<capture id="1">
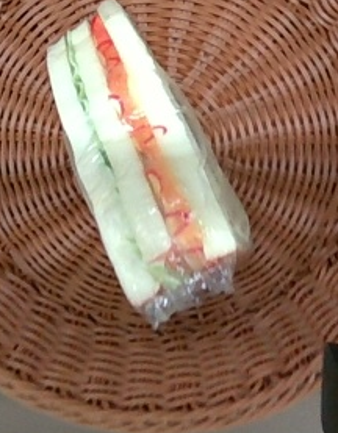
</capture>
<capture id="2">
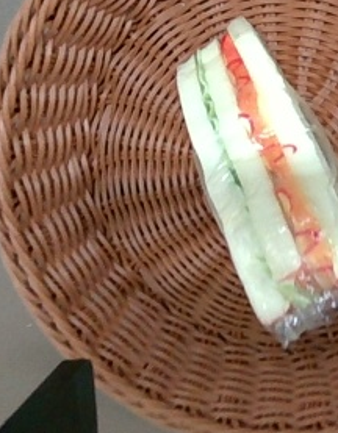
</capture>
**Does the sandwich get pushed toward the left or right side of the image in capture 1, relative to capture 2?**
left

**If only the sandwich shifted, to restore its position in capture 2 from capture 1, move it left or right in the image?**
right

